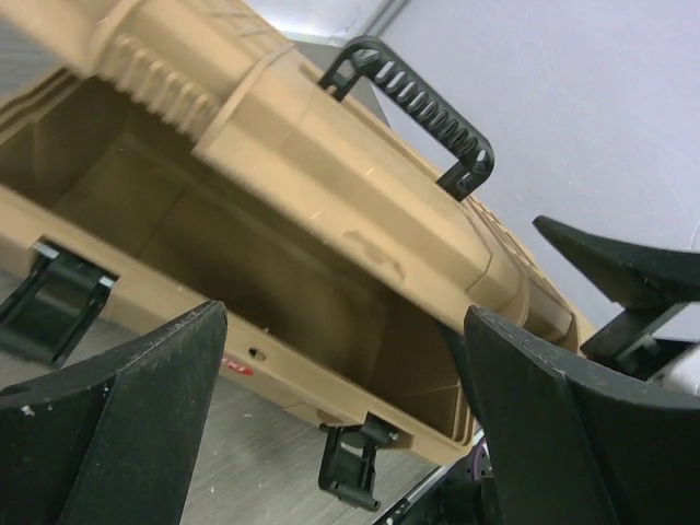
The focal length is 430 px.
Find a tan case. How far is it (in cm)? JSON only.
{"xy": [208, 216], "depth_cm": 51.6}
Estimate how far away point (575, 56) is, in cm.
60.8
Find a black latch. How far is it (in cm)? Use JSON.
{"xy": [51, 308], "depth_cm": 25.7}
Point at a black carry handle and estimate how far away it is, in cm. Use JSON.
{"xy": [373, 60], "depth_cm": 28.0}
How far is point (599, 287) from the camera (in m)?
0.266
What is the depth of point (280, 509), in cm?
44.2
